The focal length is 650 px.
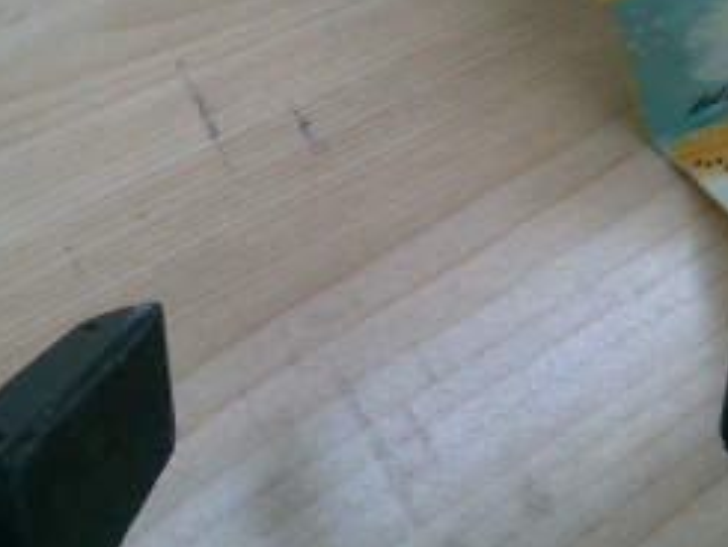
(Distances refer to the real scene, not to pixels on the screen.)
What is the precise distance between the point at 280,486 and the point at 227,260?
0.052 meters

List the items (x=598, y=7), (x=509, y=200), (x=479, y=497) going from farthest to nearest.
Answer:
(x=598, y=7), (x=509, y=200), (x=479, y=497)

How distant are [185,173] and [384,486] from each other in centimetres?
8.9

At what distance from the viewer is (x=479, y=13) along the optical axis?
168 millimetres

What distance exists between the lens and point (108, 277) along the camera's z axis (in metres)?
0.150

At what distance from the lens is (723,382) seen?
0.395 ft

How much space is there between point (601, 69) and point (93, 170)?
0.128 metres

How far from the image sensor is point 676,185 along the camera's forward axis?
0.457 ft

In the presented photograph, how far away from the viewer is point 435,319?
5.28 inches

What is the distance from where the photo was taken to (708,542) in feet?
0.358

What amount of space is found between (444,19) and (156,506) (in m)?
0.135

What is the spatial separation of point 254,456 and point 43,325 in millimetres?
60

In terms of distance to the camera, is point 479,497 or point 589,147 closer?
point 479,497

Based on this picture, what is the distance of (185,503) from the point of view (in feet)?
0.412

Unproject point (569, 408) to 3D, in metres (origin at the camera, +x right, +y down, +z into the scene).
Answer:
(0.039, 0.026, 0.122)

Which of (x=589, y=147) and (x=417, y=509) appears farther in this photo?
(x=589, y=147)

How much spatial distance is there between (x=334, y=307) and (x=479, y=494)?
0.048 m

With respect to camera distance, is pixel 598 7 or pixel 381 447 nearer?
pixel 381 447

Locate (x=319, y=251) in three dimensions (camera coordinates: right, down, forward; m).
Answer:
(-0.010, -0.005, 0.145)

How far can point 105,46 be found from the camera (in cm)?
18.2

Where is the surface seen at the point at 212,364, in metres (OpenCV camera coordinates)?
(-0.032, 0.019, 0.137)

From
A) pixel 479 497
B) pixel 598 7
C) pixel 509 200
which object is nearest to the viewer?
pixel 479 497

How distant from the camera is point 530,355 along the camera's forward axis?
128mm
